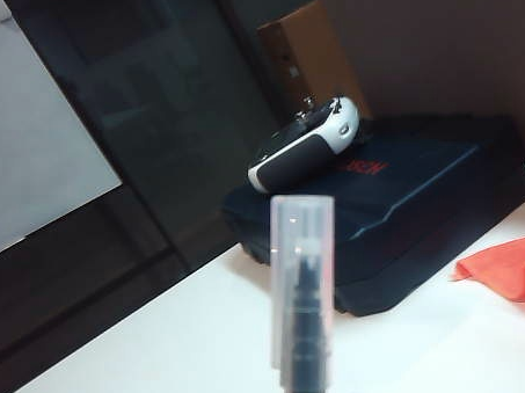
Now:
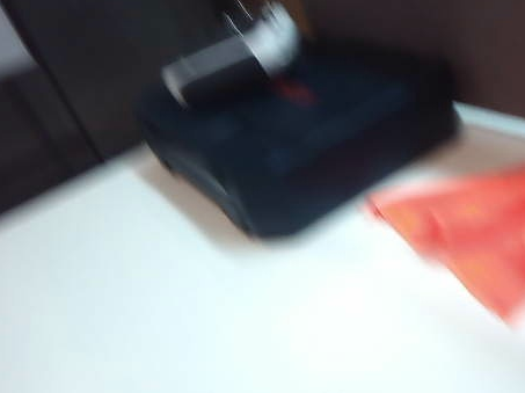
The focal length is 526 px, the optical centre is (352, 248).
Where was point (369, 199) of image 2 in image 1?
[453, 259]
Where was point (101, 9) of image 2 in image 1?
[176, 129]
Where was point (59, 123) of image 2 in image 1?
[145, 234]
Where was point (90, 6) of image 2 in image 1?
[166, 127]
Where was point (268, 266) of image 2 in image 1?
[361, 336]
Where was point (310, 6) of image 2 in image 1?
[369, 91]
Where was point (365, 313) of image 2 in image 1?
[471, 373]
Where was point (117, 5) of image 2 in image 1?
[189, 123]
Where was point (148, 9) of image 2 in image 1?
[217, 123]
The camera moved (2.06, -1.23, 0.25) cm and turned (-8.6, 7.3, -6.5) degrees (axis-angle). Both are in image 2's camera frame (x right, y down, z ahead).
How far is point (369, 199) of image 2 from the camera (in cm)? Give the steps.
Same point in image 1: (453, 259)
Lens distortion: small
Without the rotation = (453, 259) rotated by (8.6, -7.3, 6.5) degrees = (388, 188)
Disparity in x = 388 − 369 = 19 px
Pixels from centre = 388 − 352 = 36 px
Depth = (focal length × move right − pixels from centre × move ahead) / disparity = (526 × 2.06 − 36 × 0.25) / 19 = (1083.56 − 9) / 19 = 1074.56 / 19 = 56.6 cm
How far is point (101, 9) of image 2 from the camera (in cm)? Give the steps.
Same point in image 1: (176, 129)
Lens distortion: small
Without the rotation = (176, 129) rotated by (8.6, -7.3, 6.5) degrees = (108, 8)
Disparity in x = 108 − 101 = 7 px, too small to triangulate
Depth by eye ≈ 215.9 cm
